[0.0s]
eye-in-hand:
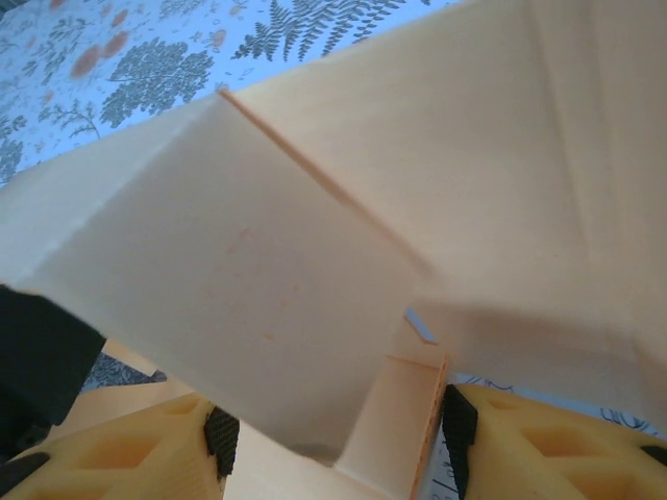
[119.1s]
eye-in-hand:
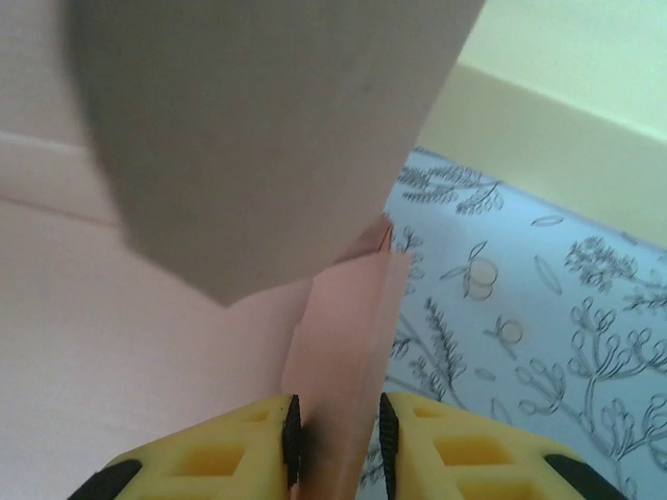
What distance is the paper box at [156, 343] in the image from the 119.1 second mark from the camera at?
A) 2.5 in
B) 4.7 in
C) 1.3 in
B
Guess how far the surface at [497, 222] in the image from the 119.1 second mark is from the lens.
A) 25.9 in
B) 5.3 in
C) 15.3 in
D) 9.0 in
B
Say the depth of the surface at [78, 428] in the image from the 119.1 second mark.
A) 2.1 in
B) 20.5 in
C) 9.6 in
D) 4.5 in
D
